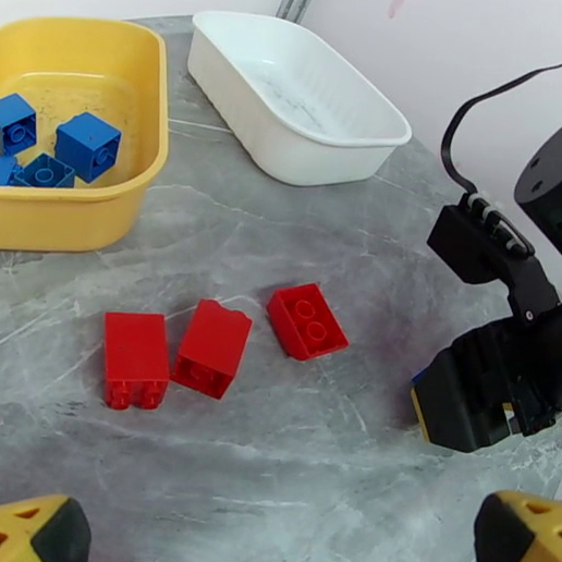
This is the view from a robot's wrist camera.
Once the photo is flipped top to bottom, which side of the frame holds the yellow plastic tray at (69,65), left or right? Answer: left
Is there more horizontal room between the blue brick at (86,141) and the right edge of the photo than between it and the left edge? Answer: yes
